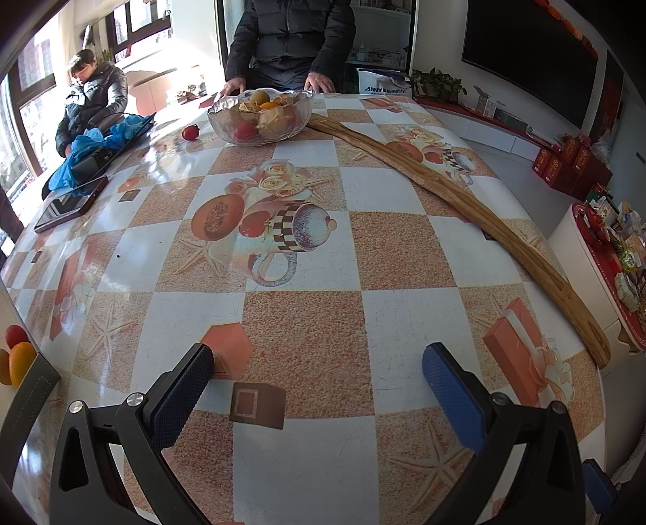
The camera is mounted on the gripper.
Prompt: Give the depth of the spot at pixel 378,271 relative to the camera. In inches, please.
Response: Roughly 5.6in.

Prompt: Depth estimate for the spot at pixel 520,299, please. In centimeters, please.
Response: Roughly 12.7cm.

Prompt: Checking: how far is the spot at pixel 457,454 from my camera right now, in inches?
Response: Roughly 3.1in.

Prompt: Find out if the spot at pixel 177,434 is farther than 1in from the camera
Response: Yes.

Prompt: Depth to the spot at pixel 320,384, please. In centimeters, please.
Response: Roughly 10.5cm.

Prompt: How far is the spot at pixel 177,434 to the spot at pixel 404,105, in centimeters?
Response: Roughly 50.0cm.

